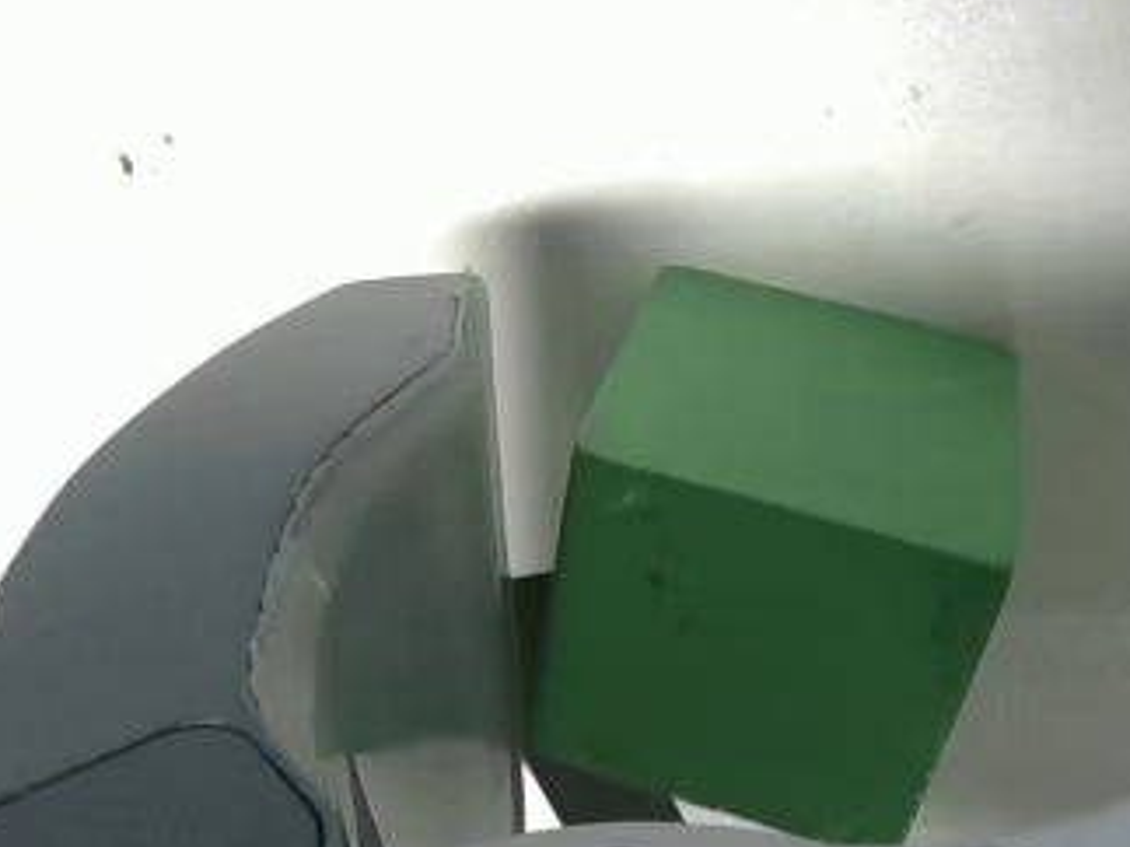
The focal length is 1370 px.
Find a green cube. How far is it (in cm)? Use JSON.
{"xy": [778, 547], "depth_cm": 12.1}
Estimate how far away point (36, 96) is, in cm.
17.2
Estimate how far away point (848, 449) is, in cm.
12.8
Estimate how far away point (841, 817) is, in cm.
13.5
